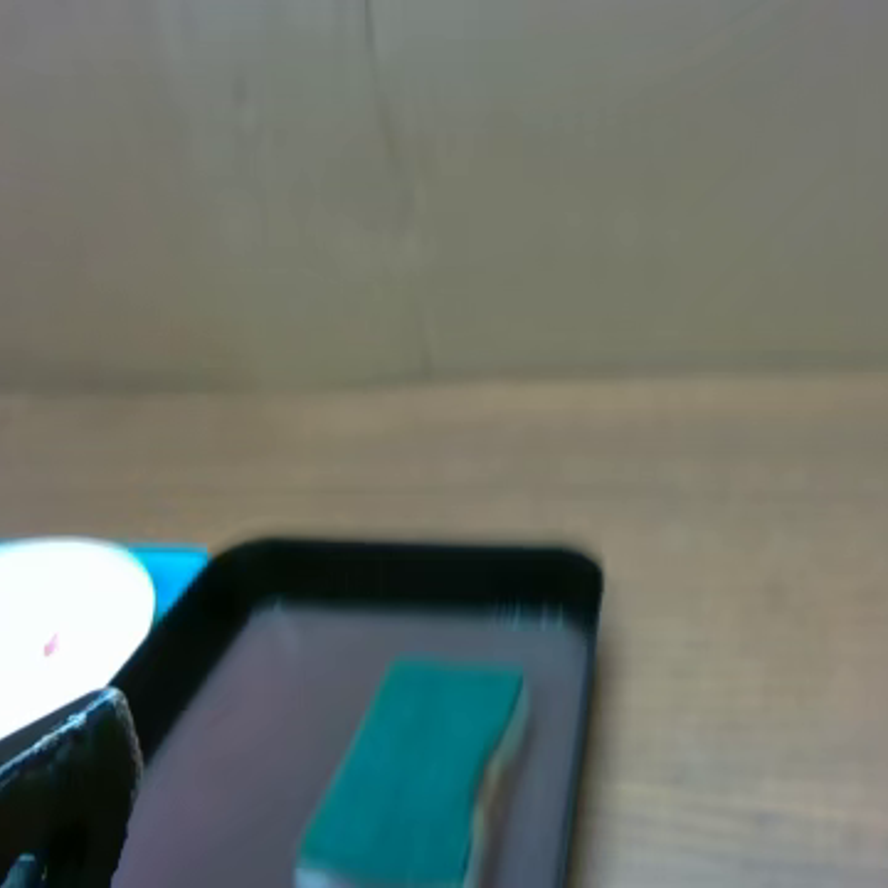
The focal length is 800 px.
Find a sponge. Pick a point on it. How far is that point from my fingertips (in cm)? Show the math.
Where the fingertips would meet: pixel (513, 734), depth ≈ 9.5 cm
Sponge: pixel (393, 837), depth ≈ 24.9 cm
Ahead = object depth - fingertip depth = 24.9 - 9.5 = 15.4 cm
Right of the fingertips ≈ -3.8 cm
Down from the fingertips ≈ 8.9 cm
Straight-line distance = √(ahead² + right² + down²) = √(15.4² + (-3.8)² + 8.9²) = 18.2 cm
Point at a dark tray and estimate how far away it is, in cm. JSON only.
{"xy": [252, 674], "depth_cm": 35.9}
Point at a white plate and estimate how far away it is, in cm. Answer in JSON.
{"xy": [6, 630], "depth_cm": 40.0}
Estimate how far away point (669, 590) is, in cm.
38.7
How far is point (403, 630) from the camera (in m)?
0.375
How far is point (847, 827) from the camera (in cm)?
26.7
